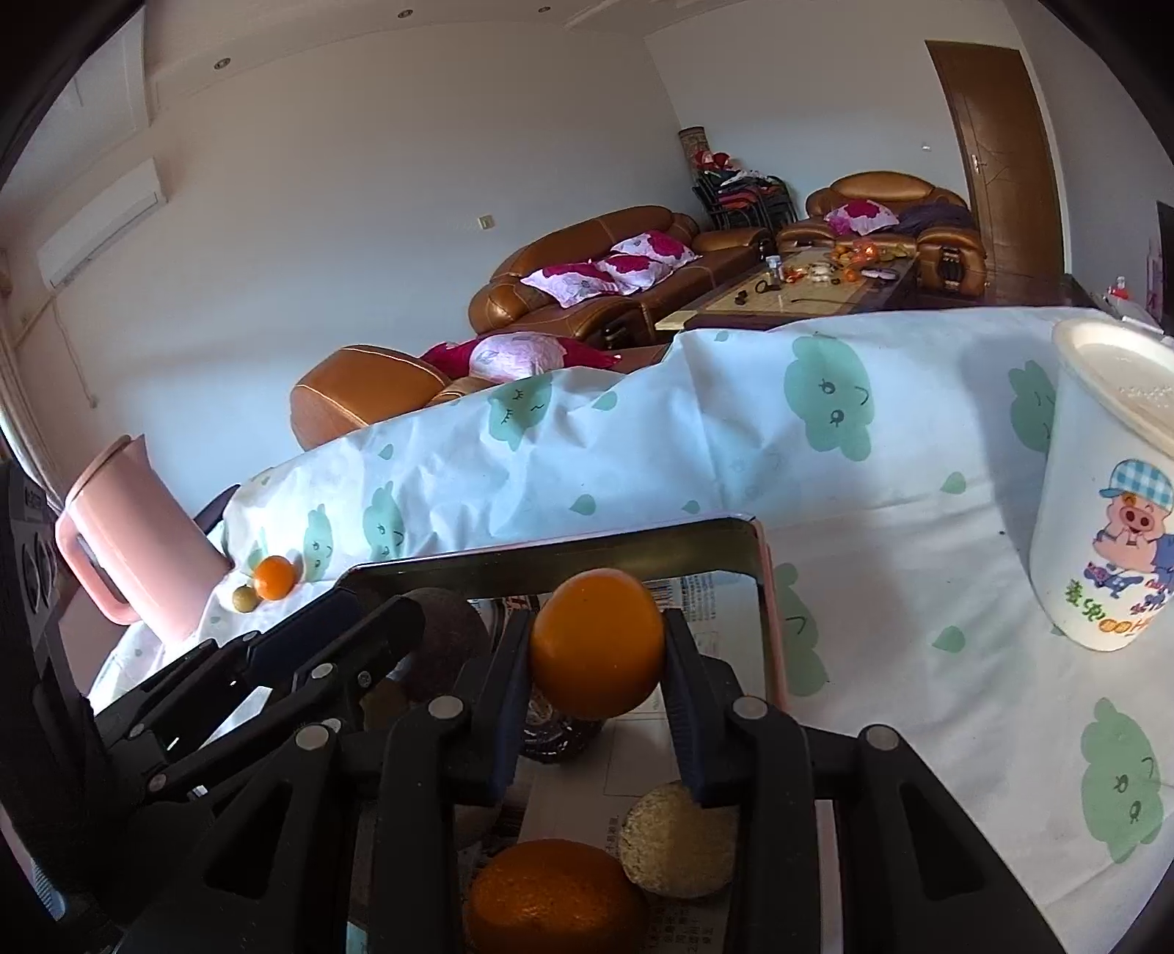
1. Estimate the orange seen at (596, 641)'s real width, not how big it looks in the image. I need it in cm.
3.1cm
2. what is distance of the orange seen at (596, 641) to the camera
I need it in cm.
9.9cm
